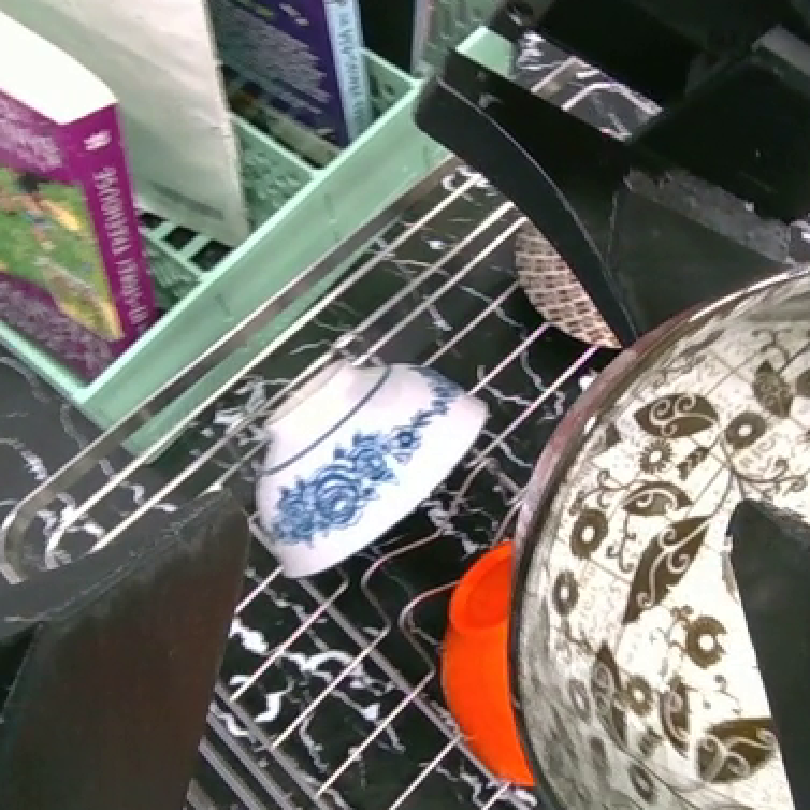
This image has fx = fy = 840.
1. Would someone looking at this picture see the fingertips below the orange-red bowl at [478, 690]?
No.
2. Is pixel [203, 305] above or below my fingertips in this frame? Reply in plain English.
Pixel [203, 305] appears above the fingertips in the frame.
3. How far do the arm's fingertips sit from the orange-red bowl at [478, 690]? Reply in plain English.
Around 8.1 inches, I'd say.
